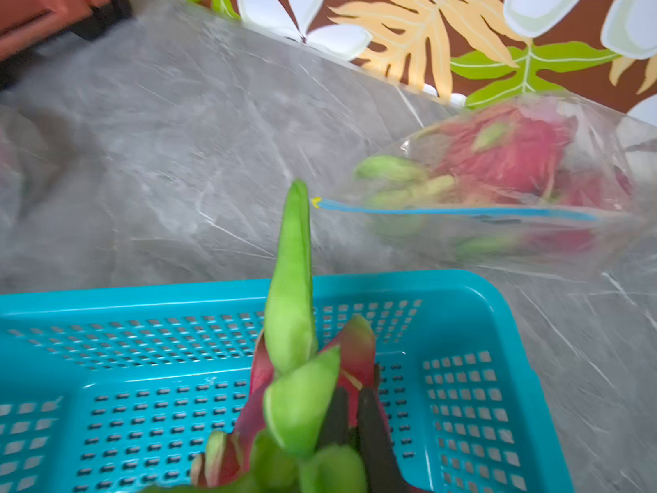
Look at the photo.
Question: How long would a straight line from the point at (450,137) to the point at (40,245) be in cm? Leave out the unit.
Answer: 41.4

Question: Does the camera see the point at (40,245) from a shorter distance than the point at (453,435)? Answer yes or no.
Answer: No

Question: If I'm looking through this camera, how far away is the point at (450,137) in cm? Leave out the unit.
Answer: 27.0

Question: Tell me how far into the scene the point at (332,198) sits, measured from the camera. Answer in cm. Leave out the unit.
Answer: 31.6

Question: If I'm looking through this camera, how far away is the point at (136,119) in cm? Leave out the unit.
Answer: 35.8

